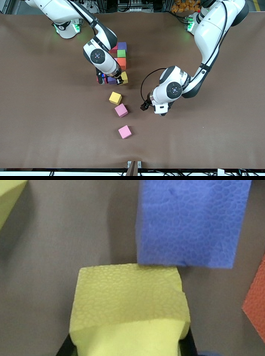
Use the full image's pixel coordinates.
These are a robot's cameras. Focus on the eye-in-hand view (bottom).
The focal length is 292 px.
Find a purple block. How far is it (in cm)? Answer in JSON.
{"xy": [193, 210], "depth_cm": 15.9}
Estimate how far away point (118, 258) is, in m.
0.234
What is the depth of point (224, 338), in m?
0.270
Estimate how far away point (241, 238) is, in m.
0.237
